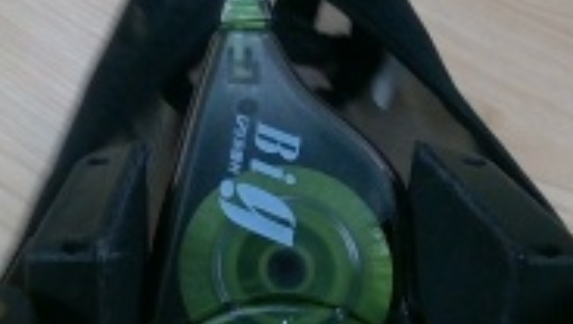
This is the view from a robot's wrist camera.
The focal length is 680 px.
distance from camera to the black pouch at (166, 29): 14.5 centimeters
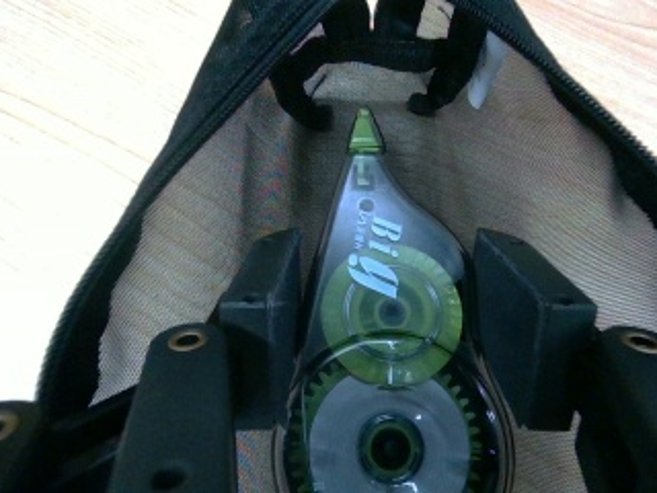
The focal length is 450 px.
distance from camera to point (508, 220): 15.2 centimeters
